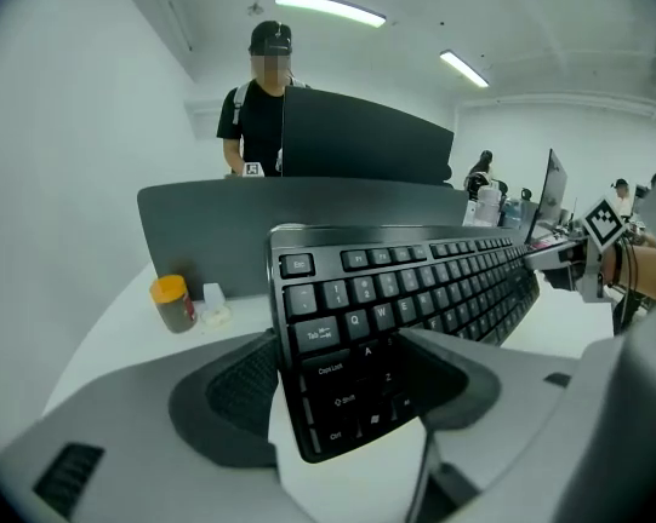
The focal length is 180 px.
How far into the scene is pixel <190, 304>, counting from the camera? about 29.7 centimeters
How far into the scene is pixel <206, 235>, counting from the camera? about 29.0 centimeters
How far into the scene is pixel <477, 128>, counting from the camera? about 255.7 centimeters
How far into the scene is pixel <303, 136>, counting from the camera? about 37.3 centimeters
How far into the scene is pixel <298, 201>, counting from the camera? about 31.6 centimeters
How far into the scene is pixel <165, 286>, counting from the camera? about 27.2 centimeters
